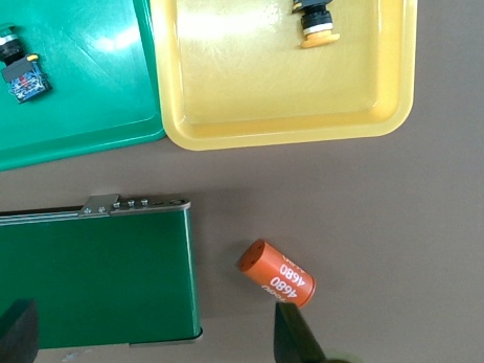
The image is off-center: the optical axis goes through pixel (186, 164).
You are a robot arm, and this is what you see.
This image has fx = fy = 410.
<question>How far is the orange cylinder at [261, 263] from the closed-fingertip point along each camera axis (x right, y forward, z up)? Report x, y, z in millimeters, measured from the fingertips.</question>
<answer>(95, 291, -51)</answer>
